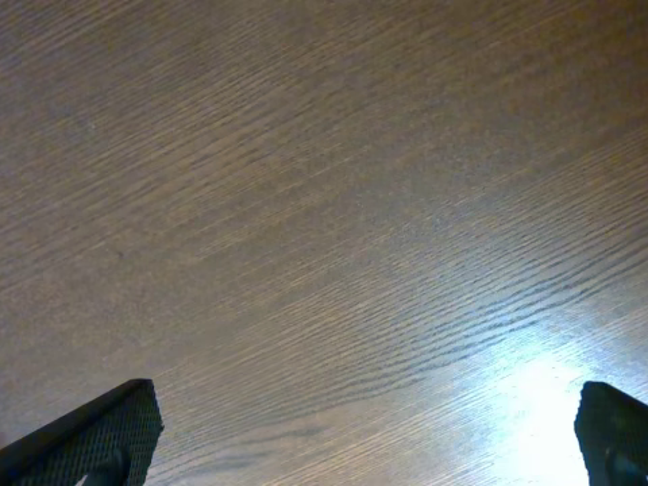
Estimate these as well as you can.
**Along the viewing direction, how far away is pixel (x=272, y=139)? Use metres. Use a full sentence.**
The camera sees pixel (x=272, y=139) at a depth of 0.259 m.

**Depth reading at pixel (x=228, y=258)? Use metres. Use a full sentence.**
Pixel (x=228, y=258) sits 0.273 m from the camera.

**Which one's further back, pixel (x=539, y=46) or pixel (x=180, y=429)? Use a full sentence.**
Of pixel (x=539, y=46) and pixel (x=180, y=429), the more remote from the camera is pixel (x=180, y=429).

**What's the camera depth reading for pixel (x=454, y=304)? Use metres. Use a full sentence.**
In this image, the depth of pixel (x=454, y=304) is roughly 0.274 m.

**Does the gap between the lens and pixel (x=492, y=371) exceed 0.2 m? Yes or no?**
yes

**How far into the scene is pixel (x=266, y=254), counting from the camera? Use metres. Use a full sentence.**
The estimated depth of pixel (x=266, y=254) from the camera is 0.272 m.

